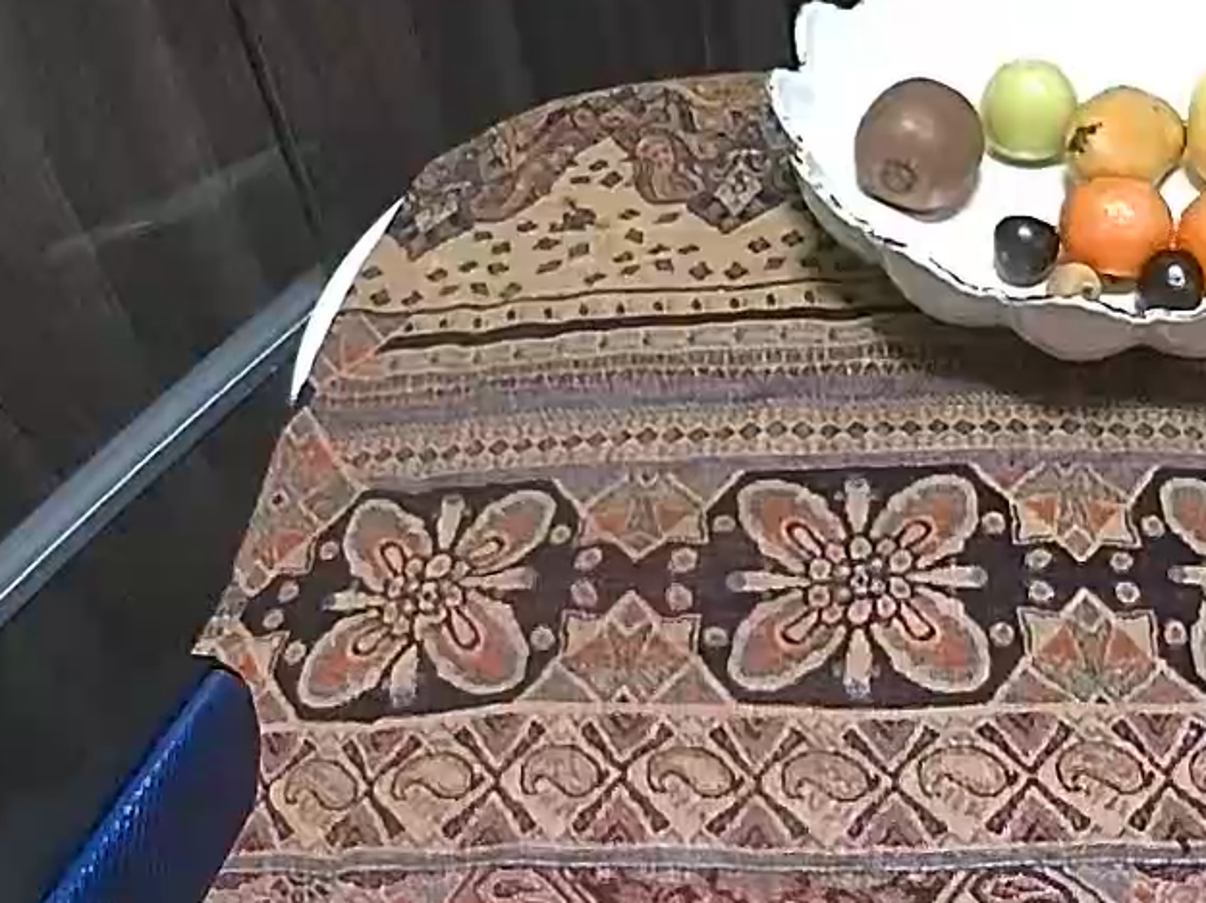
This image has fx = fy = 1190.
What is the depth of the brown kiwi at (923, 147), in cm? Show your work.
Actual size ≈ 5.5 cm
Endpoints: (860, 127), (979, 166)
Apparent size = √((979 - 860)² + (166 - 127)²) = 125 px
Distance from the camera = focal length × actual size / apparent size = 1190 × 5.5 / 125 = 52.4 cm
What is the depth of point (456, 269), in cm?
54.0
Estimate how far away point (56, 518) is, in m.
0.526
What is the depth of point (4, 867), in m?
0.071
